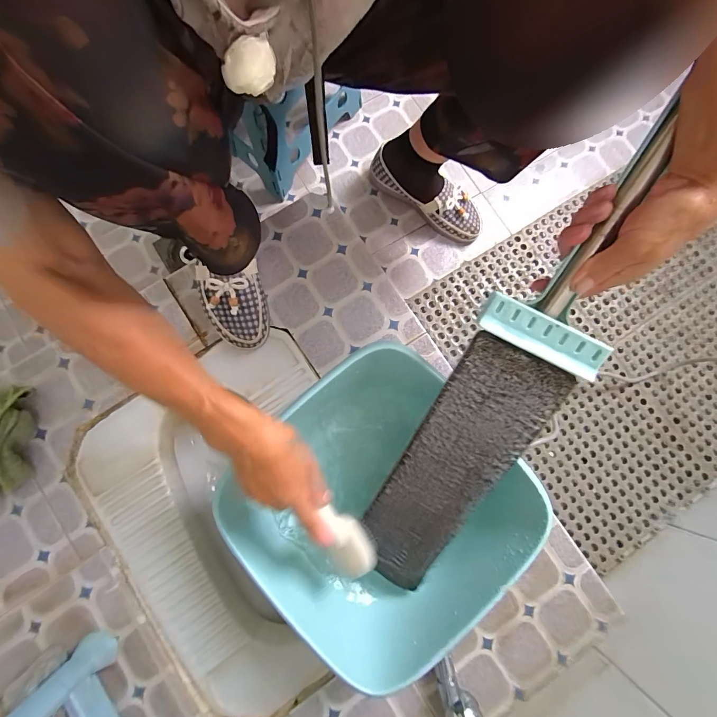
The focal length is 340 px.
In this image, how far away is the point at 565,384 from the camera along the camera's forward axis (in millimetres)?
341

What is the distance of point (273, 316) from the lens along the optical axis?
54.0 cm

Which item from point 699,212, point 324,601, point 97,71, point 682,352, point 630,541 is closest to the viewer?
point 97,71

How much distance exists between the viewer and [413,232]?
69.4 cm

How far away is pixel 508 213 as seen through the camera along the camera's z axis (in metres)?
0.705

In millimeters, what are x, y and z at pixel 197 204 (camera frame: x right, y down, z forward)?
(-111, -106, 237)

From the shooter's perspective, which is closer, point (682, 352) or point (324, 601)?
point (324, 601)

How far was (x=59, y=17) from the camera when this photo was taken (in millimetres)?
116

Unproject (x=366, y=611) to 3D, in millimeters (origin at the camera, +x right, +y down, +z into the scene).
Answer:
(11, 333, 454)

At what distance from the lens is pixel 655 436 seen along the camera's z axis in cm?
62.5

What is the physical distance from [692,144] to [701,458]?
0.600m

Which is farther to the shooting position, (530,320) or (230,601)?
(230,601)

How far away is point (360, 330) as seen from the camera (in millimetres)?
545

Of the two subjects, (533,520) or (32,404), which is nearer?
(533,520)

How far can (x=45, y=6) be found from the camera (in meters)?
0.113

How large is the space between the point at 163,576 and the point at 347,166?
0.784 m

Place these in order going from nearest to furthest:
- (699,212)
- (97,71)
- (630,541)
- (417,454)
(97,71) < (699,212) < (417,454) < (630,541)

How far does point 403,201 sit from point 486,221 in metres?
0.175

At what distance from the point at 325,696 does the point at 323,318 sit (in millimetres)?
540

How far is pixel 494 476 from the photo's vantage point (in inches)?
15.15

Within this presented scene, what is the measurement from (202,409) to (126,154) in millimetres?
204

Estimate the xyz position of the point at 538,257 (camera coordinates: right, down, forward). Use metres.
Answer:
(0.356, -0.201, 0.684)

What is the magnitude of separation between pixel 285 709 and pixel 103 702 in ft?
0.760
